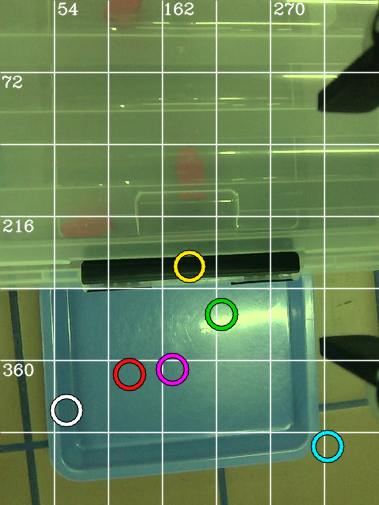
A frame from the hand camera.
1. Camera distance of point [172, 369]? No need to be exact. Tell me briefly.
Approximately 47 cm.
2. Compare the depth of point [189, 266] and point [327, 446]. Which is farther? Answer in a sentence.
Point [327, 446] is deeper.
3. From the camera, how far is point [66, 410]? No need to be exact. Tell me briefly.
Roughly 45 cm.
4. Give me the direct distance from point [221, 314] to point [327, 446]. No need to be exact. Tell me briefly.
Close to 23 cm.
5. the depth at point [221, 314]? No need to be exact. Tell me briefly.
About 47 cm.
